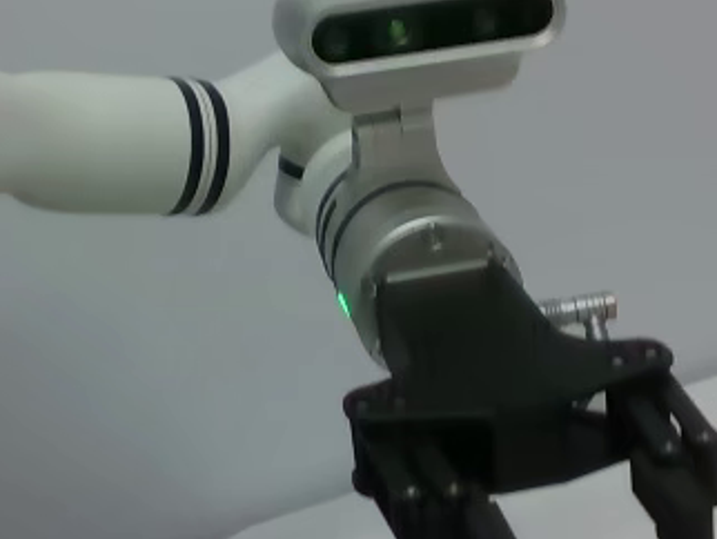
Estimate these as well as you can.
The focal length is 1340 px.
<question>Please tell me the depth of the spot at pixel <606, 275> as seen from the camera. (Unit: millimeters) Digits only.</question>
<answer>899</answer>
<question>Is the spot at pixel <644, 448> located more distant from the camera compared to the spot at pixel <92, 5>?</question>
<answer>nope</answer>
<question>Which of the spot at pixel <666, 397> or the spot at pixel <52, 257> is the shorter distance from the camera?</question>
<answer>spot at pixel <666, 397></answer>
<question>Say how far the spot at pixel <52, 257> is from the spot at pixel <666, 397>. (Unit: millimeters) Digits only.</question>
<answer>536</answer>
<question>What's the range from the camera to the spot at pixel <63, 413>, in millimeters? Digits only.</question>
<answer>884</answer>
